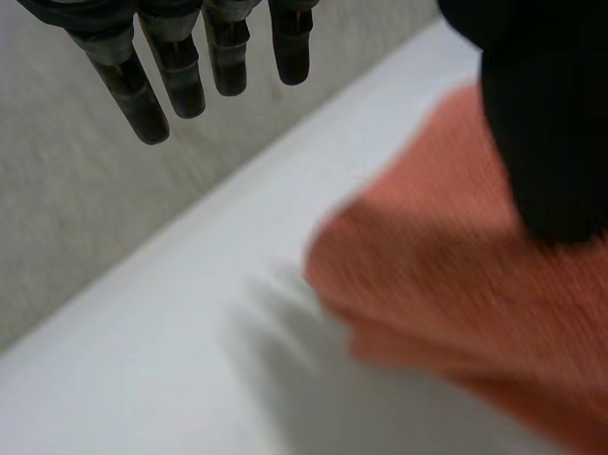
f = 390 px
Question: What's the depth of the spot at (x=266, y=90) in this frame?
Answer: 70.4 centimeters.

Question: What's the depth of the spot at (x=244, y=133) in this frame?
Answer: 69.6 centimeters.

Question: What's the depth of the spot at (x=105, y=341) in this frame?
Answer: 37.9 centimeters.

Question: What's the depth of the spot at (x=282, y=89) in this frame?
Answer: 71.9 centimeters.

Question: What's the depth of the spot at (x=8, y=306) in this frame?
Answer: 56.1 centimeters.

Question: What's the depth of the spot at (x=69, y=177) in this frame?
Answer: 57.5 centimeters.

